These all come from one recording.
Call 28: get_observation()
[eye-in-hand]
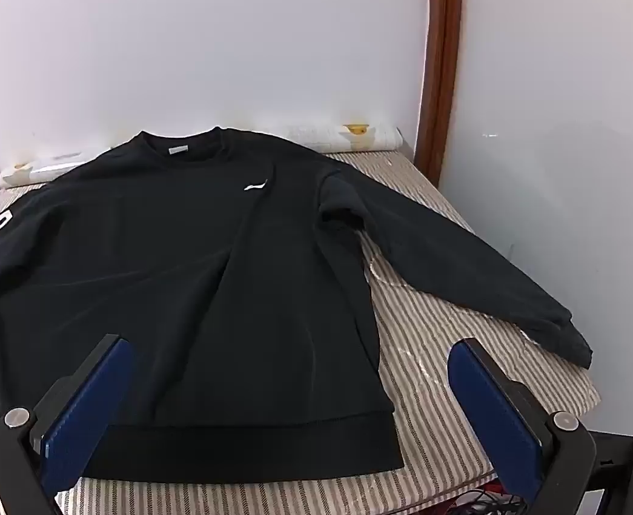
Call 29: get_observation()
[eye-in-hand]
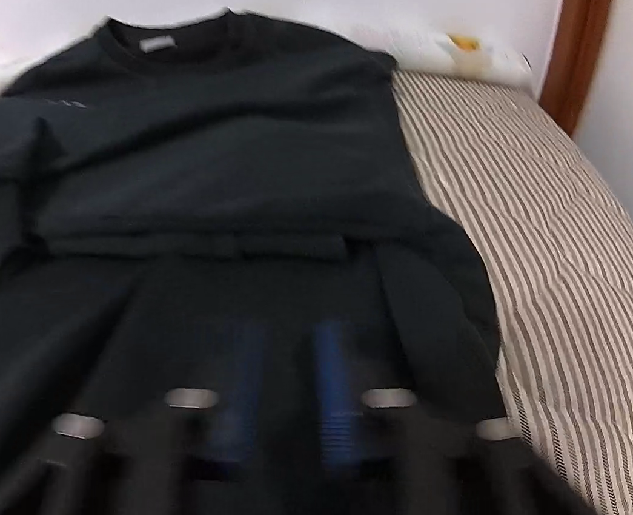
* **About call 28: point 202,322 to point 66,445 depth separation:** 27.4 centimetres
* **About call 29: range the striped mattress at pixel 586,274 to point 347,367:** 16.5 centimetres
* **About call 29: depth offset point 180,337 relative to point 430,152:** -11.3 centimetres
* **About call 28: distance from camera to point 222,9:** 50.6 centimetres
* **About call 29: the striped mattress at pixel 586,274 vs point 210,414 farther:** the striped mattress at pixel 586,274
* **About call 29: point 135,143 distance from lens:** 21.3 centimetres
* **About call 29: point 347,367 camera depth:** 9.4 centimetres
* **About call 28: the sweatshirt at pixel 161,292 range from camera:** 36.8 centimetres
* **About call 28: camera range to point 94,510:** 19.6 centimetres
